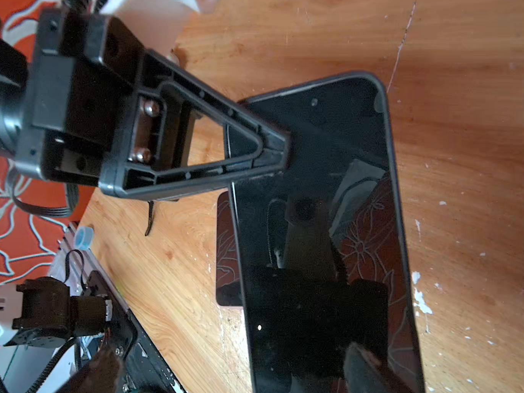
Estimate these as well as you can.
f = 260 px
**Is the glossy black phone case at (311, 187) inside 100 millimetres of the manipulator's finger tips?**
yes

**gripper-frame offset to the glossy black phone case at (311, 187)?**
36 millimetres right, 44 millimetres up, 52 millimetres forward

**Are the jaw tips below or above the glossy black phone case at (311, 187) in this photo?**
below

